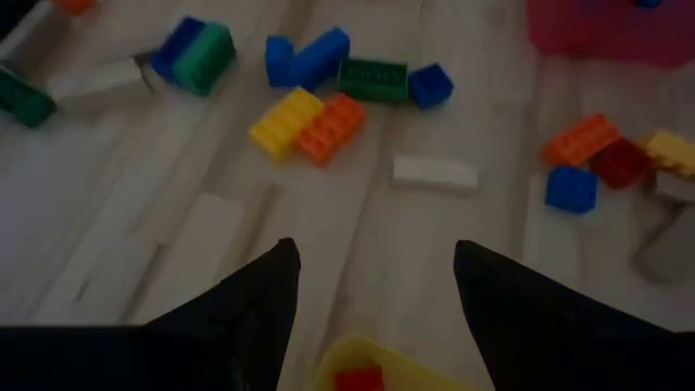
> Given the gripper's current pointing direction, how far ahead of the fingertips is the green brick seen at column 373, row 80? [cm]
24.6 cm
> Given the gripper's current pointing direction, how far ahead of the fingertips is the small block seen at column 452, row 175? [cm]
19.1 cm
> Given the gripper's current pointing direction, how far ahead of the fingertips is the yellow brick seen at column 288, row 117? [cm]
21.5 cm
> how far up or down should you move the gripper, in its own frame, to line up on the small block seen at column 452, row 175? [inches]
1.1 in down
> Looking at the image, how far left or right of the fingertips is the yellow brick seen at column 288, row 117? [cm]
6.5 cm left
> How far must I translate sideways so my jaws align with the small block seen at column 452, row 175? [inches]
3.0 in right
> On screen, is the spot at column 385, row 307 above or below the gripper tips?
below
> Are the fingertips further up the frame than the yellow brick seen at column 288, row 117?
no
